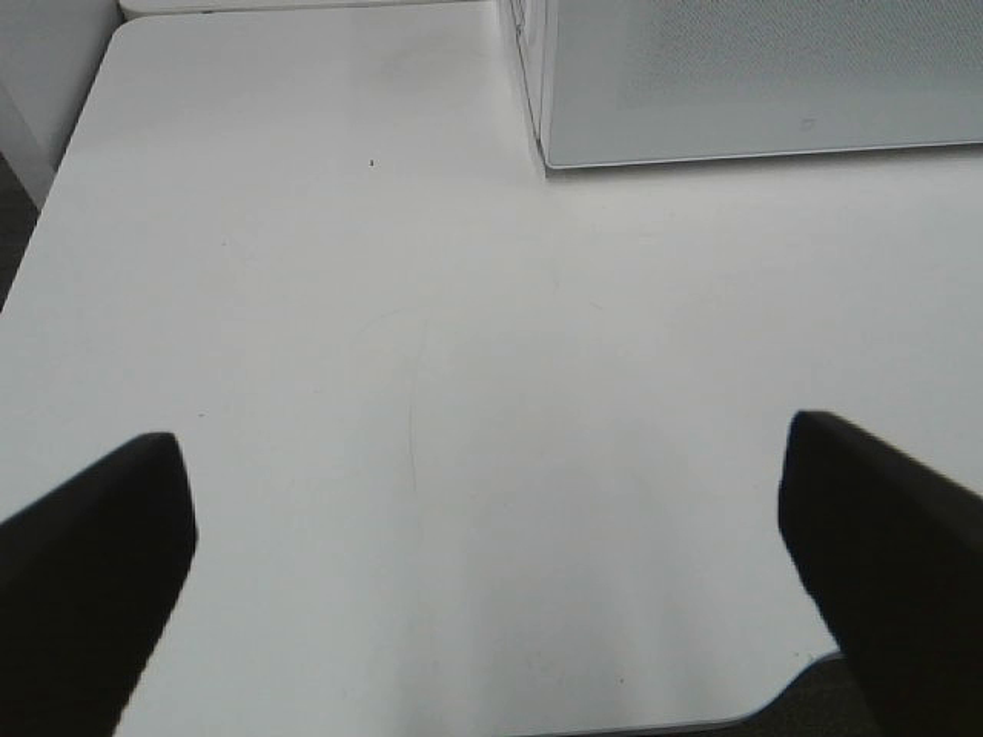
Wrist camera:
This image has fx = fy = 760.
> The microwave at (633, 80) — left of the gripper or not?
no
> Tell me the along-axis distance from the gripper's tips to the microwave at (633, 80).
approximately 409 mm
